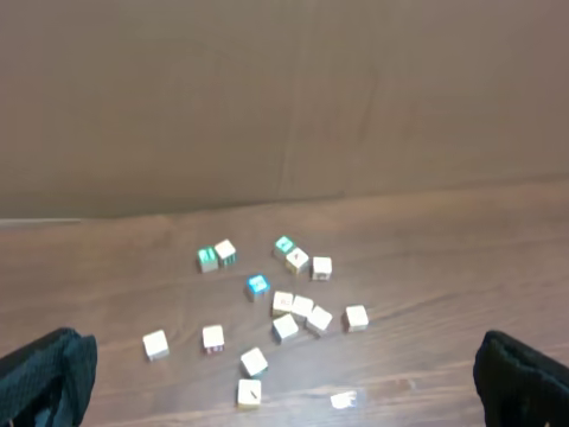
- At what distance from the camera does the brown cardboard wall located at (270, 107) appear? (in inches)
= 24.7
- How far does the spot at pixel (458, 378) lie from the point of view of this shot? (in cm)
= 61.5
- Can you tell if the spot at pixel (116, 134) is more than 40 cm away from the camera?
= Yep
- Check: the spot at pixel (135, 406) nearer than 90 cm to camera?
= Yep
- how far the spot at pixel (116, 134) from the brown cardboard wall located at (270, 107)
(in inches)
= 10.0
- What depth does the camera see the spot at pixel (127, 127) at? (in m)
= 0.608
